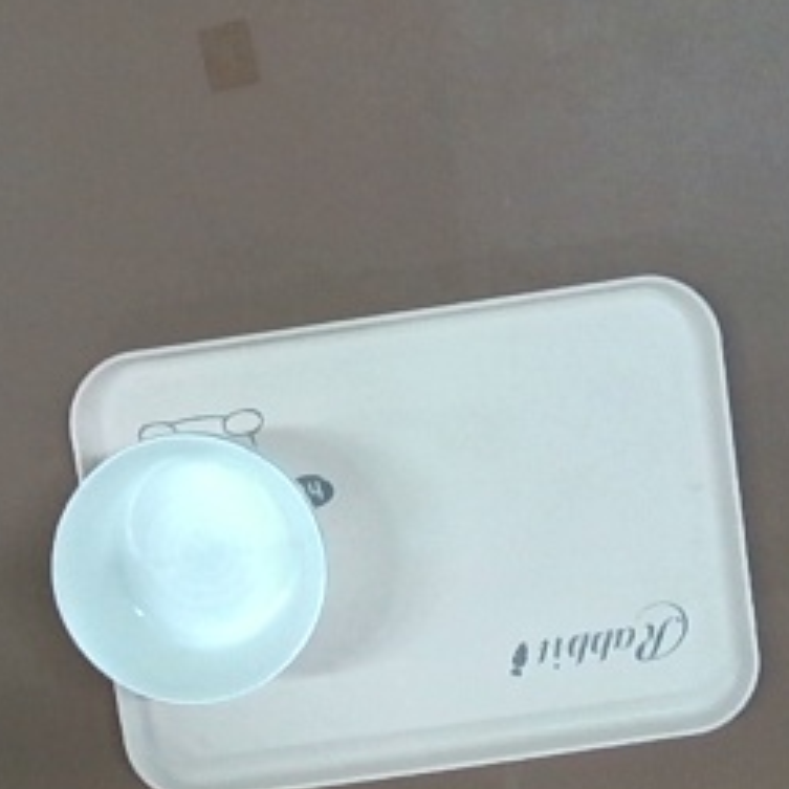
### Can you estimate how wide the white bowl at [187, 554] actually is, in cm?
11.8 centimeters

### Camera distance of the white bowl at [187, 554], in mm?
The camera is 566 millimeters from the white bowl at [187, 554].

